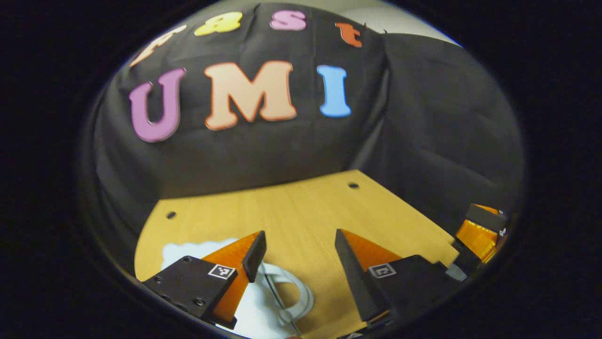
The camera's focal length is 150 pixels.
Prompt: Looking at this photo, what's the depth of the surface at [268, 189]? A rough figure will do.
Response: 0.64 m

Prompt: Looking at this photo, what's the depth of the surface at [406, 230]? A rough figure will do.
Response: 0.38 m

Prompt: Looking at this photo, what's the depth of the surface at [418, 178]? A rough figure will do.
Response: 0.68 m

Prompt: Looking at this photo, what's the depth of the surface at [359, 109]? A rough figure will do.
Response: 0.66 m

